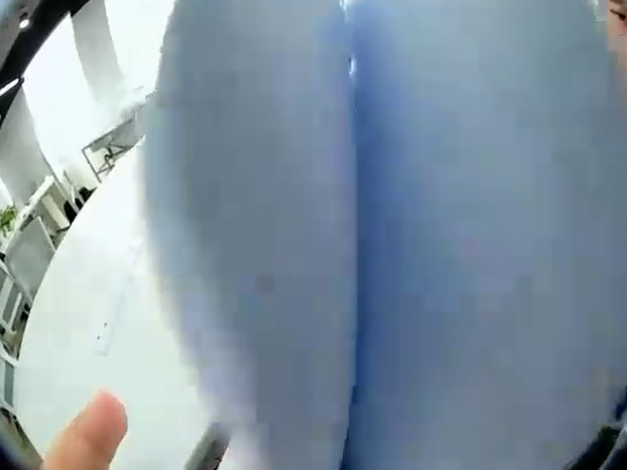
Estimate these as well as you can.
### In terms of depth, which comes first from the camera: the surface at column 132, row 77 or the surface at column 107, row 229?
the surface at column 107, row 229

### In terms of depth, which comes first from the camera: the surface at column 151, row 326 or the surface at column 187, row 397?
the surface at column 187, row 397

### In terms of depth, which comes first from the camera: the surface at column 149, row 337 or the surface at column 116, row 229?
the surface at column 149, row 337

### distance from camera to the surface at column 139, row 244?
approximately 18.6 inches

